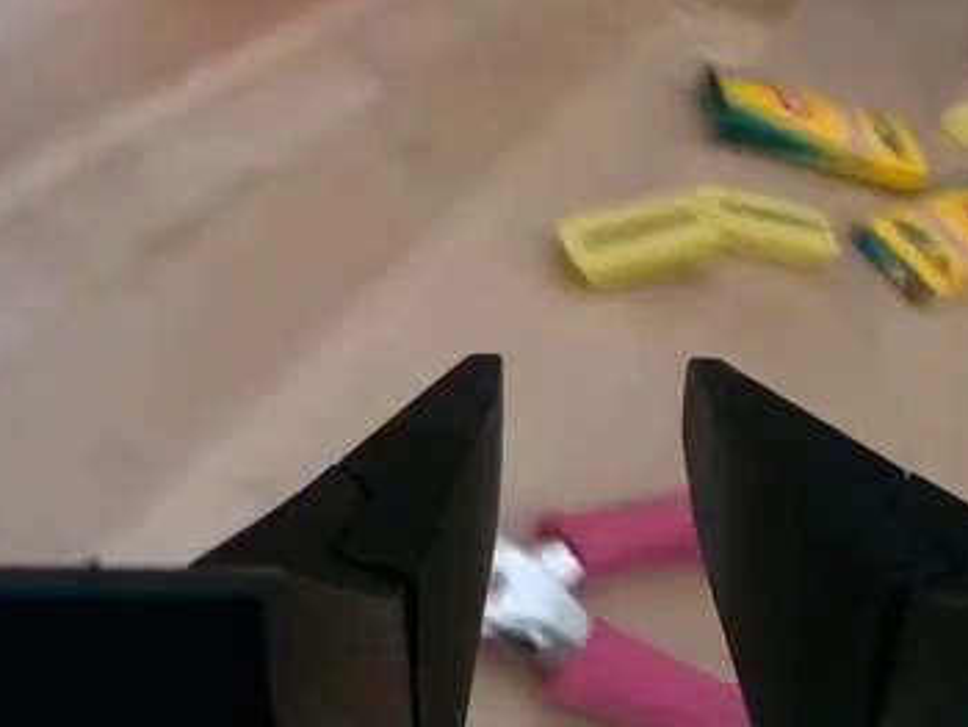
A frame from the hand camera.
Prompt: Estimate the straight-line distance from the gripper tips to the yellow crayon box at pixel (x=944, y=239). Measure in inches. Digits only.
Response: 11.4

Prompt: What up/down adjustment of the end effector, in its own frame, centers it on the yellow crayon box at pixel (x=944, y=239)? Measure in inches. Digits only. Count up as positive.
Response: -2.5

